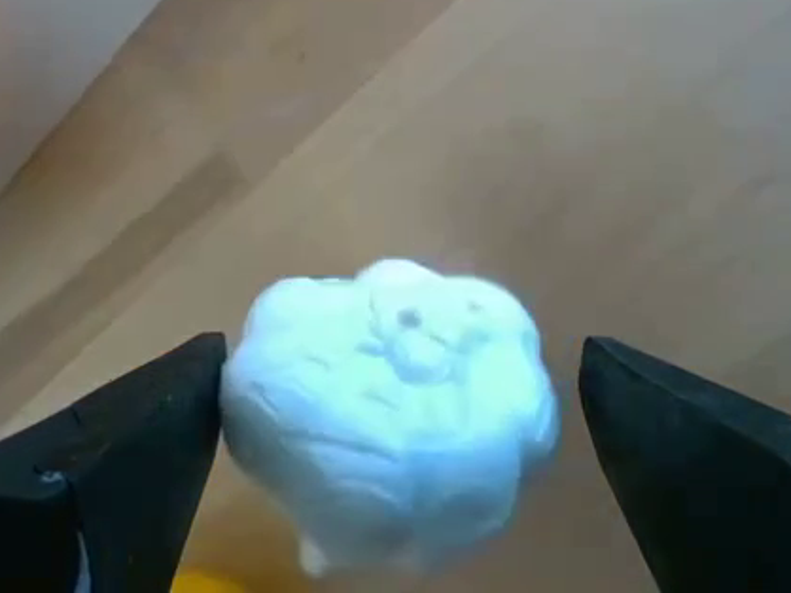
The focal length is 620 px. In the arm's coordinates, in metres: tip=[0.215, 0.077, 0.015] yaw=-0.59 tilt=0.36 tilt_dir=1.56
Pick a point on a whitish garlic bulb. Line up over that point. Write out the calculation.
Whitish garlic bulb: pixel (390, 404)
Spot straight below the gripper: (385, 365)
Offset right in the picture: about 0.003 m
Offset up in the picture: about -0.002 m
Picture right, in the arm's axes = (cos(yaw), sin(yaw)) = (cos(-0.59), sin(-0.59)) = (0.831, -0.556)
Picture up, in the arm's axes = (-sin(yaw), cos(yaw)) = (0.556, 0.831)
Move = offset right * picture right + offset up * picture up = 0.003 * (0.831, -0.556) + (-0.002) * (0.556, 0.831) = (0.001, -0.003) m
Target = tip + move = (0.215, 0.077) + (0.001, -0.003) = (0.216, 0.074) m
Length of the move = sqrt(0.001^2 + (-0.003)^2) = 0.003 m
Lined up before moving (within 0.02 m)? 0.003 < 0.02, so yes
